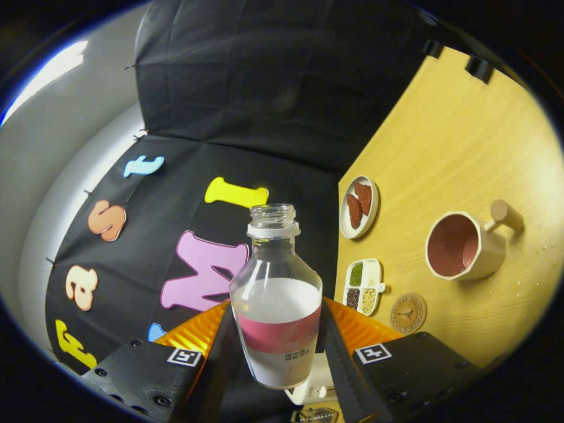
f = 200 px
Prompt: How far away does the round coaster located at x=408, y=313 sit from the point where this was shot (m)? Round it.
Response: Close to 0.27m.

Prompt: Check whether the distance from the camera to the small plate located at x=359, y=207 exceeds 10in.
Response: yes

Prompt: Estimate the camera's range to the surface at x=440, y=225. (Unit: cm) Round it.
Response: Looks like 19cm.

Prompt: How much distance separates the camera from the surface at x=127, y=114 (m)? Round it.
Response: Roughly 1.36m.

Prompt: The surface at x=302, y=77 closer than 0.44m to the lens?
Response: no

